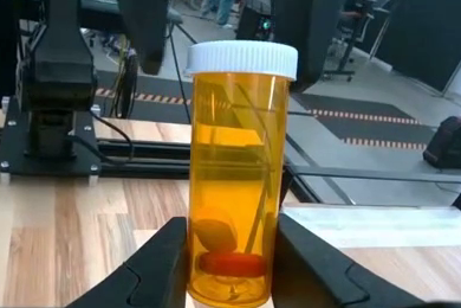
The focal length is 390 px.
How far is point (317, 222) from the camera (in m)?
0.288
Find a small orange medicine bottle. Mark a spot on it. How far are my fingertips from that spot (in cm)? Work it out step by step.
Where the fingertips would meet: pixel (223, 233), depth ≈ 10.9 cm
Small orange medicine bottle: pixel (238, 177), depth ≈ 9.2 cm
Forward = object depth − fingertip depth = 9.2 − 10.9 = -1.7 cm
Right of the fingertips ≈ 0.2 cm
Down from the fingertips ≈ -1.6 cm
Straight-line distance = √(forward² + right² + down²) = √((-1.7)² + 0.2² + (-1.6)²) = 2.3 cm
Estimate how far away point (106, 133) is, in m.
0.616
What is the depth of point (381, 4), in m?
4.857
